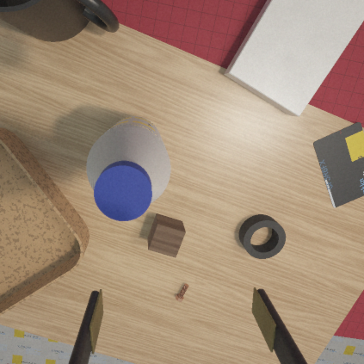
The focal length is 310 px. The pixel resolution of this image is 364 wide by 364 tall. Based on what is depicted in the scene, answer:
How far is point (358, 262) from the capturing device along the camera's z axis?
1.334ft

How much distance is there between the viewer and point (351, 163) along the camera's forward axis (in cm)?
37.0

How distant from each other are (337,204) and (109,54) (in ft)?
1.007

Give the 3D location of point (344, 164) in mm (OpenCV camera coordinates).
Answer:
(182, -19, 369)

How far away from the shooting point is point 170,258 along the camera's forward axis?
377mm

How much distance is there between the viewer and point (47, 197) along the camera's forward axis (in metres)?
0.301

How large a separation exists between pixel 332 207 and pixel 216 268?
15.5 cm

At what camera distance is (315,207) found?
38.0 cm

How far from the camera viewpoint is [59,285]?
0.369 metres

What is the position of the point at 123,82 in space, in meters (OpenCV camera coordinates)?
(-0.061, -0.102, 0.318)

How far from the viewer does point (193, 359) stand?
1.380 feet

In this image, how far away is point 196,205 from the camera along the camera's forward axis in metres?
0.362

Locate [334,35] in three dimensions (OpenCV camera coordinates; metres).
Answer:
(0.143, -0.138, 0.311)

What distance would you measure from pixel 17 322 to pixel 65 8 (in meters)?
0.368

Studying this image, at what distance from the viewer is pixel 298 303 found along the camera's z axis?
414 millimetres
